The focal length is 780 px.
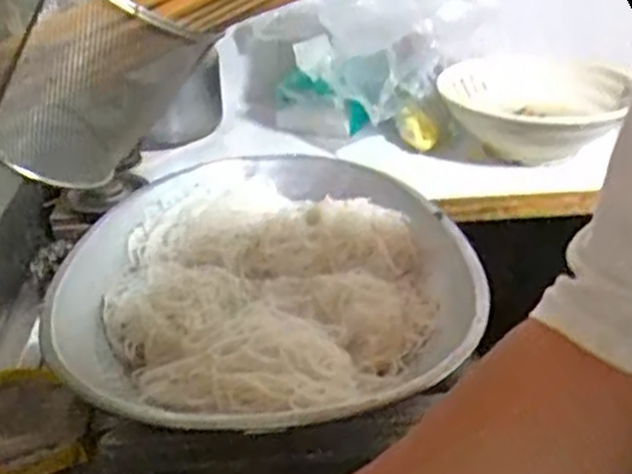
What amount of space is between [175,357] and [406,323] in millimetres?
165

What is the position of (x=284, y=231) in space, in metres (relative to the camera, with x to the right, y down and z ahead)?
(-0.026, -0.005, 0.657)

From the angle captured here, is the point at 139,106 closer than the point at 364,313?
Yes

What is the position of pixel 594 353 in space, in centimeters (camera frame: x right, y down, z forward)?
(12.7, 5.3, 36.1)

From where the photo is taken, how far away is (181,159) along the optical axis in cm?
85.5

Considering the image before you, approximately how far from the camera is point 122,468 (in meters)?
0.503

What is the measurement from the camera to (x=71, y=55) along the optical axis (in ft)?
1.389

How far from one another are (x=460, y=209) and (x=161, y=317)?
324 millimetres

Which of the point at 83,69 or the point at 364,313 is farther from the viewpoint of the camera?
the point at 364,313

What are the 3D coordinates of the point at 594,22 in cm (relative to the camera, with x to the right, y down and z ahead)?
(31.2, -24.2, 88.6)

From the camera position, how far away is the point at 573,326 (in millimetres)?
366

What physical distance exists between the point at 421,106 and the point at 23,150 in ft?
1.561

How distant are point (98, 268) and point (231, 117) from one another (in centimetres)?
36.9

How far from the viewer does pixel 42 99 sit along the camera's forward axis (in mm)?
435

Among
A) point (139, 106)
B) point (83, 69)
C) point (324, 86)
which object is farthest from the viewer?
point (324, 86)

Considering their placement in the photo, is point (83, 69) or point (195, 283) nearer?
point (83, 69)

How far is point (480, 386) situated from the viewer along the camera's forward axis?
39.3 centimetres

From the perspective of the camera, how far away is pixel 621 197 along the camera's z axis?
0.338 metres

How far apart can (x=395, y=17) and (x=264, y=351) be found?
1.245 ft

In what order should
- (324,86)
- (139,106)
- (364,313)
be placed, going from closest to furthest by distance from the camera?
(139,106), (364,313), (324,86)

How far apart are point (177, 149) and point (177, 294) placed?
1.032 feet

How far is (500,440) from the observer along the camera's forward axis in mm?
377

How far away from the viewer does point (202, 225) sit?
66.6cm
